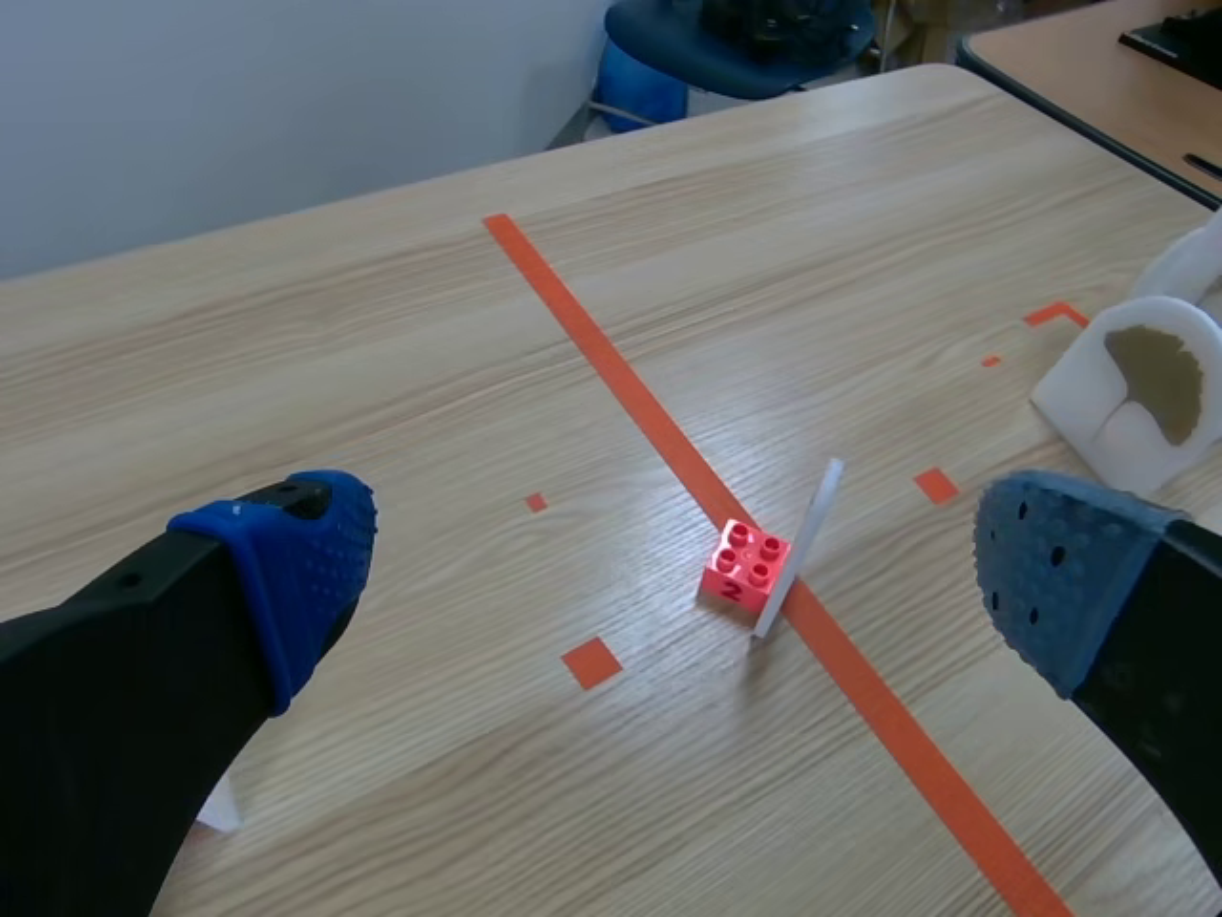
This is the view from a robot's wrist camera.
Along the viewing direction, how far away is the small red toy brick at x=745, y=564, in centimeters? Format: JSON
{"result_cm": 34.5}
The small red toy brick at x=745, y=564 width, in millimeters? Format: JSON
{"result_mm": 29}
